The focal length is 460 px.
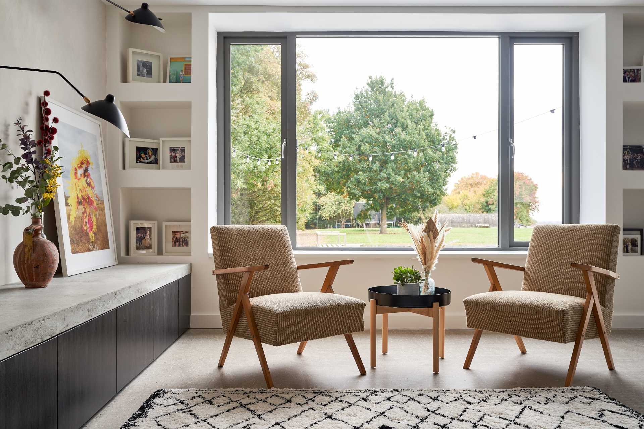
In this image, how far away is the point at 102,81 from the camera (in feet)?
12.1

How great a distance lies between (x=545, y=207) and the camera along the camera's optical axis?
4.20 meters

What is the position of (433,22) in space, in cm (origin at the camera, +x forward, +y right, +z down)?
(396, 95, -165)

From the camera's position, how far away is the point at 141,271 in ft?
10.4

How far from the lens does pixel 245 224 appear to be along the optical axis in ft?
13.8

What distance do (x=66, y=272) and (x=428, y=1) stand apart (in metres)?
3.31

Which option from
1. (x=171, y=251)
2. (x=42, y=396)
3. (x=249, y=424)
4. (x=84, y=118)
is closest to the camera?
(x=42, y=396)

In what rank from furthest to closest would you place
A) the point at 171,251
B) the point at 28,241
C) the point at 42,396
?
the point at 171,251 → the point at 28,241 → the point at 42,396

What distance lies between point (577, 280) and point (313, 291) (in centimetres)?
197

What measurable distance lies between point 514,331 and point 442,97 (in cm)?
240

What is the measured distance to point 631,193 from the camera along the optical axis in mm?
4035

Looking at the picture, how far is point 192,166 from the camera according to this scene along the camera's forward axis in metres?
3.80

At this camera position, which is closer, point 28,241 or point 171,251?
point 28,241

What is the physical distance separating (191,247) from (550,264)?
2.67 meters

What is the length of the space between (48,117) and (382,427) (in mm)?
2523

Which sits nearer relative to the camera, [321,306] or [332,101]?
[321,306]

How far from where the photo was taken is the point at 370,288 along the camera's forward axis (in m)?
3.00

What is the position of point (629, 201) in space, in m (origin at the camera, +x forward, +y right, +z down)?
(4.04, 2.69, -0.11)

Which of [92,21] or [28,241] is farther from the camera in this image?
[92,21]

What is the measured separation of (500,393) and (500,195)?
2.26 m

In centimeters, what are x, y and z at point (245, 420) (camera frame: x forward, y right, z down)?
(199, -33, 88)

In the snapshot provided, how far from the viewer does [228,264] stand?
2.87 metres

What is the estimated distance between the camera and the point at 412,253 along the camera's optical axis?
3.88 meters
